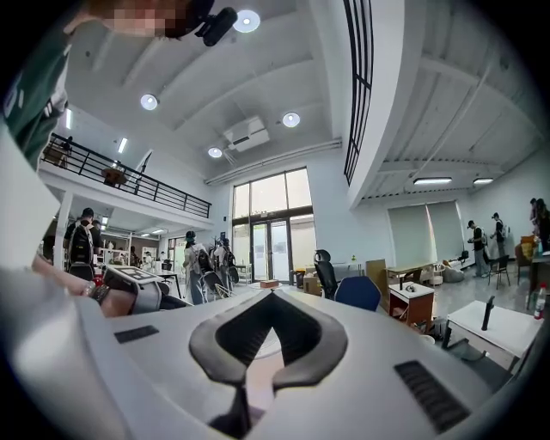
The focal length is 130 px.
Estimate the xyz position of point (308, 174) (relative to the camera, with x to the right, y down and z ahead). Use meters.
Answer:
(1.197, -1.773, 4.311)

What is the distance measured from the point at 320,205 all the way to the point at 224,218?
3.617m

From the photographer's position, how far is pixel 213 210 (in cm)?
529.9

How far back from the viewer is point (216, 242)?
343.8 centimetres

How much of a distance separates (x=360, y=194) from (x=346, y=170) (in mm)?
1377

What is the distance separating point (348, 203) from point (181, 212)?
17.700 ft

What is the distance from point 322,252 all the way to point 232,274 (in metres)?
2.477

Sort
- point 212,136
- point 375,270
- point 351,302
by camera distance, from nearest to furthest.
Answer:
1. point 351,302
2. point 375,270
3. point 212,136

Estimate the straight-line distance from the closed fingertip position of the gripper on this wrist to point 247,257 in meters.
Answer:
4.845

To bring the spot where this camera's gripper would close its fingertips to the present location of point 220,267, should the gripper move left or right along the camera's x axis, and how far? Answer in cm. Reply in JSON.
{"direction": "left", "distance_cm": 136.9}

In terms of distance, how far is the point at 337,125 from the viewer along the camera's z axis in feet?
10.211

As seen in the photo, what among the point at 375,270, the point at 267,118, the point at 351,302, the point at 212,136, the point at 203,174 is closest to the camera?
the point at 351,302

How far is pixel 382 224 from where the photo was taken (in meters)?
3.126

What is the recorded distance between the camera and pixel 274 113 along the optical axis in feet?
11.254

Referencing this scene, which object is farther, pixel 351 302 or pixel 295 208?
pixel 295 208

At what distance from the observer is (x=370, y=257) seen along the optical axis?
307.7 cm

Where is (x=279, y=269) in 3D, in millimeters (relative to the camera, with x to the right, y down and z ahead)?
(163, 1537, 4269)

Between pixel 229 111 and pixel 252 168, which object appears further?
pixel 252 168

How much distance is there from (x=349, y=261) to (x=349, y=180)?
7.791 ft

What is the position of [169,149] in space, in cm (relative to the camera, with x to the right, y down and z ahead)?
(-390.3, -276.4, 362.9)

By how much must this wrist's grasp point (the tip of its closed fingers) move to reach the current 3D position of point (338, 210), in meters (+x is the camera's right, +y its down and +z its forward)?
(1.925, -0.458, 3.584)

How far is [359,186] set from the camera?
2355 mm

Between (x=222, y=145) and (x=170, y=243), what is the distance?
5384 mm

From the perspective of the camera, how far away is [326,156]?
13.613 feet

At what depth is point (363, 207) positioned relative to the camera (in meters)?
3.432

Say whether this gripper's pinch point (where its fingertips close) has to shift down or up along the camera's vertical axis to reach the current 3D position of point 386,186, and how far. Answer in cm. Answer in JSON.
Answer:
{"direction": "up", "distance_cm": 102.6}

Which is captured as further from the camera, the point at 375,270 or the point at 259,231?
the point at 259,231
